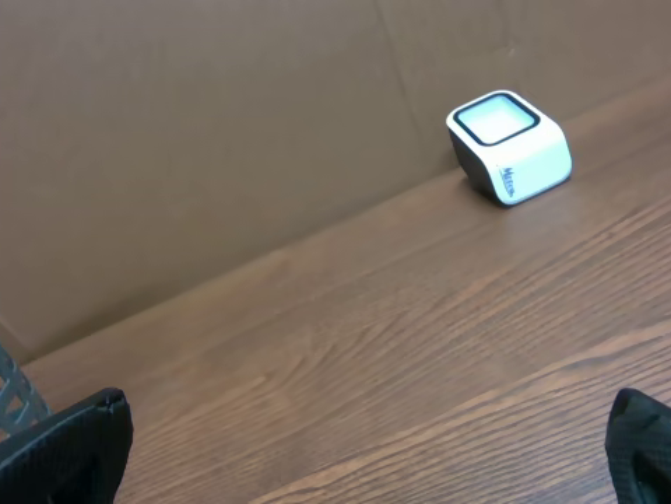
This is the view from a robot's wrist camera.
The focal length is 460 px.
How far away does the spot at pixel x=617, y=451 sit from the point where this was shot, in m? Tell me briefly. Roughly 0.087 m.
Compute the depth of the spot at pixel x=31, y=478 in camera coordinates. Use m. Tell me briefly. I'd estimate 0.068 m.
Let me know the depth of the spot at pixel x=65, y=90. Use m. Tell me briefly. That's 0.553 m.
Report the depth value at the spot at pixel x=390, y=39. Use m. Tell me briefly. About 0.557 m from the camera.
